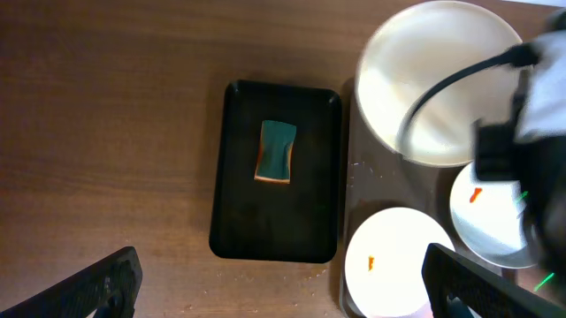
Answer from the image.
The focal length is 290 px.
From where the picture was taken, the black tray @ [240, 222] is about 0.45 meters away.
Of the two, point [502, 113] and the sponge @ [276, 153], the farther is the sponge @ [276, 153].
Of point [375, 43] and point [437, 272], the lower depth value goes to point [437, 272].
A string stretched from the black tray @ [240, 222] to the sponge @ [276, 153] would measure 0.12 meters.
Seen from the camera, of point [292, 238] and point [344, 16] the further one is point [344, 16].
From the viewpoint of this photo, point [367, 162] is 0.50 meters away.
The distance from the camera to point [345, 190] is 0.48 meters.
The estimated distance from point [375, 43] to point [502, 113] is 0.16 meters.
